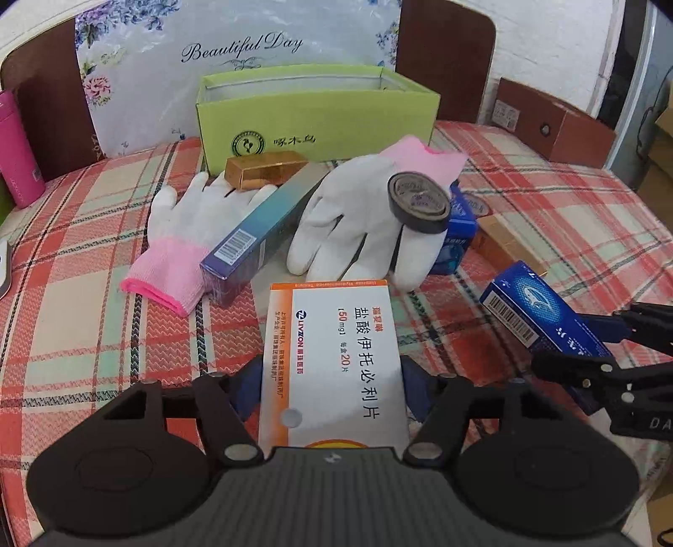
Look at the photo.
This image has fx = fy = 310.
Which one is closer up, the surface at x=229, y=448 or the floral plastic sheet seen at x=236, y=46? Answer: That's the surface at x=229, y=448.
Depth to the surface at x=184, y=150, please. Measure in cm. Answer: Its depth is about 36 centimetres.
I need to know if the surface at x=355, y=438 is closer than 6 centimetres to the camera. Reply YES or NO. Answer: NO
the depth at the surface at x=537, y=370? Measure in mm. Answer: The surface at x=537, y=370 sits about 145 millimetres away.
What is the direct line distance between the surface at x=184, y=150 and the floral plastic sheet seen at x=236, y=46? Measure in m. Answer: Roughly 0.17 metres in a straight line.
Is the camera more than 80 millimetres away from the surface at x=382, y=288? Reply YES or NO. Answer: YES
